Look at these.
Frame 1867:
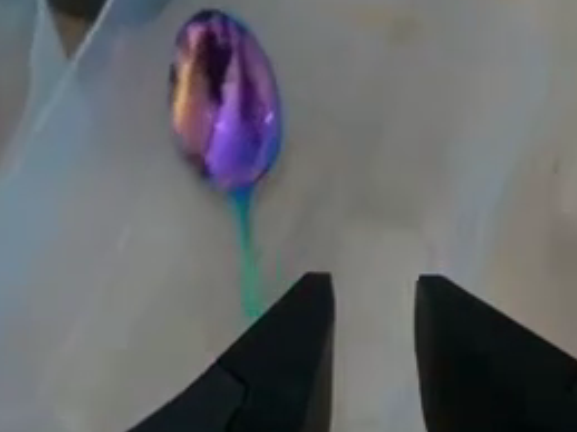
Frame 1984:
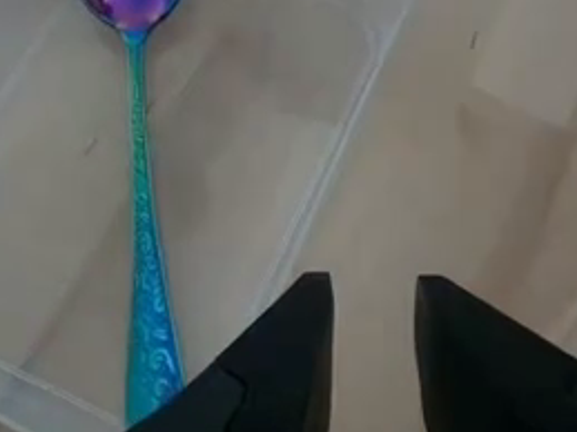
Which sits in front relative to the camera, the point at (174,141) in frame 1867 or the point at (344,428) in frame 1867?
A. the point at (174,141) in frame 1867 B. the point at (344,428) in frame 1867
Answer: B.
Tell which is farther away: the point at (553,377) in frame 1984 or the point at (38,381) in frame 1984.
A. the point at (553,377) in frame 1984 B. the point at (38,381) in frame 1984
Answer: B.
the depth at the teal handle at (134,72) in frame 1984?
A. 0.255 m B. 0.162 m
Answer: A.
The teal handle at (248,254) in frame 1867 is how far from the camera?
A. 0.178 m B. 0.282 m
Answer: B.
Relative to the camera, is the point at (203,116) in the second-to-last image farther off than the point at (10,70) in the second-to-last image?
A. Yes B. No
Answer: B.
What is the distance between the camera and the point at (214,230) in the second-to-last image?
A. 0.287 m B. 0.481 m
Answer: A.
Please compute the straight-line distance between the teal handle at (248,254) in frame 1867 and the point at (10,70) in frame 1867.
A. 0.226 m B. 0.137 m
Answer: B.
